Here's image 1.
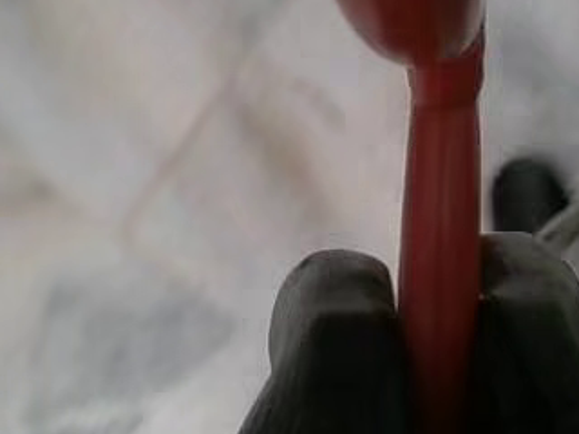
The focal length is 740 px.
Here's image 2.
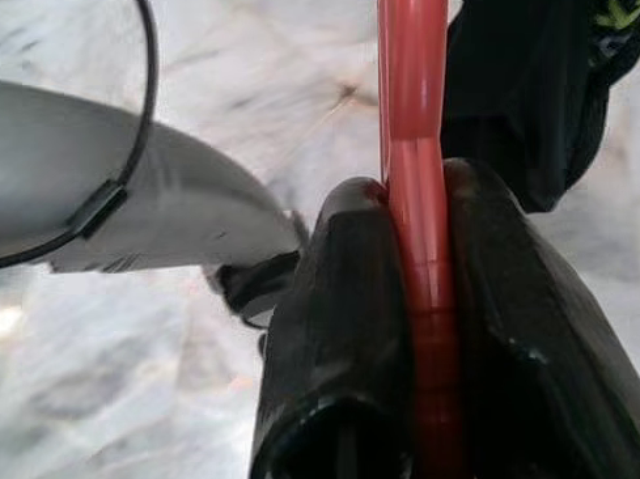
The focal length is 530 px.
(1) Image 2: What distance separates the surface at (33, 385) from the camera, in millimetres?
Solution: About 876 mm.
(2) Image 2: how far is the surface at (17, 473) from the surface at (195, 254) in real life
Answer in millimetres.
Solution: About 727 mm.
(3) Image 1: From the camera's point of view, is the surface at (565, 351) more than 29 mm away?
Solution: Yes.
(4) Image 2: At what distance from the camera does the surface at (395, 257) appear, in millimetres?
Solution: About 67 mm.
